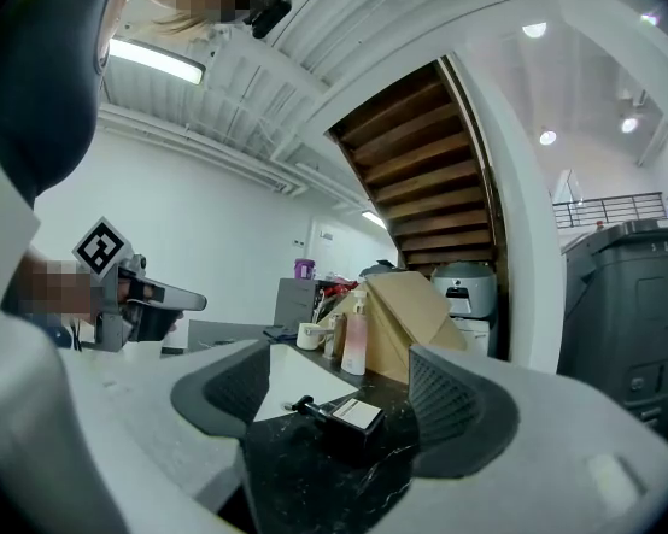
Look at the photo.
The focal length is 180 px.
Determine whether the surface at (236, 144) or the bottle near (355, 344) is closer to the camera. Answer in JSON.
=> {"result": "bottle near (355, 344)"}
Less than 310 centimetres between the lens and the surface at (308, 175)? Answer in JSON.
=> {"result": true}
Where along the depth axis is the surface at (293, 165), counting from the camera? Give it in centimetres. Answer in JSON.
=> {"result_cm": 219}
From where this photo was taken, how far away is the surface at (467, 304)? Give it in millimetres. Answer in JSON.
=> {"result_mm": 1105}
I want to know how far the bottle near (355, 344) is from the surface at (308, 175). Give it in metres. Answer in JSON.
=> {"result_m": 2.33}
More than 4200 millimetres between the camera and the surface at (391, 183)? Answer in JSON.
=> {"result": false}
